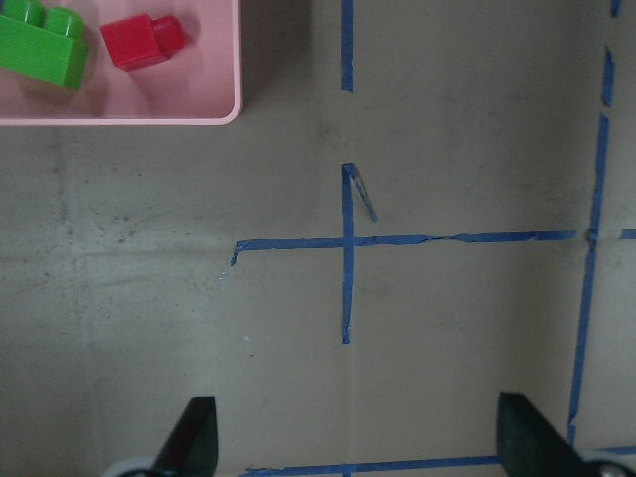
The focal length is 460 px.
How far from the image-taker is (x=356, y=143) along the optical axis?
1.365ft

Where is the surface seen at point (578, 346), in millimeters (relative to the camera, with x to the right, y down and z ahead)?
(263, 109, 468)

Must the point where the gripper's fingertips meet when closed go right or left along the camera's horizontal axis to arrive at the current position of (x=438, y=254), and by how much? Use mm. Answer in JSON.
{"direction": "right", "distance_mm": 101}

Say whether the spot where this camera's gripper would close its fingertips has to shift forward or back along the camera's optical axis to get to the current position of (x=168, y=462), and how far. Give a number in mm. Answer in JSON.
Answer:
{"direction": "back", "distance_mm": 50}

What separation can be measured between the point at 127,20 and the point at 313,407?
0.383 metres

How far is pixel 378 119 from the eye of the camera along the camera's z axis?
0.413 metres

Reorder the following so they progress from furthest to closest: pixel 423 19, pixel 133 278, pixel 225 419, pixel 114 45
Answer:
pixel 225 419 > pixel 133 278 > pixel 423 19 > pixel 114 45

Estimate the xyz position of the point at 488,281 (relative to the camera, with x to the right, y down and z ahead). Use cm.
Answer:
(16.3, 4.2, 44.9)

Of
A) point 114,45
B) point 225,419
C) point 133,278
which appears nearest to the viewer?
point 114,45

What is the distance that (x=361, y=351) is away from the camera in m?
0.456

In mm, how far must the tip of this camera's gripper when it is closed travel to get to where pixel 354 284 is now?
283

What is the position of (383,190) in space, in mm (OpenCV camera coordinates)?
(58, -44, 426)

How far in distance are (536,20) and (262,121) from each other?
0.255m

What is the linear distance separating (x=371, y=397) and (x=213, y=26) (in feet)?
1.230

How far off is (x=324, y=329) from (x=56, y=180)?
0.279 metres

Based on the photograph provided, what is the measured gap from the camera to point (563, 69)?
0.413 m

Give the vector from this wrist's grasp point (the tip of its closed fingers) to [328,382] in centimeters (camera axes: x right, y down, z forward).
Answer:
(-0.3, 8.5, 30.0)

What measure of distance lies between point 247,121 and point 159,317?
201 mm

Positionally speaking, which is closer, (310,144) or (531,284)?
(310,144)

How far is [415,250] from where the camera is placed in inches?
17.28

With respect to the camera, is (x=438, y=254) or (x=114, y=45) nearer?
(x=114, y=45)

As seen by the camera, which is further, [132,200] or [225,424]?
[225,424]

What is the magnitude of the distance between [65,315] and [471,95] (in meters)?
0.424

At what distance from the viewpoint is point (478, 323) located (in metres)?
0.457

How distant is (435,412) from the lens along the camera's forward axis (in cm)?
47.3

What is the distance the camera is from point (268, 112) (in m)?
0.407

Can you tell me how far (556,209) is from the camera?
1.439 feet
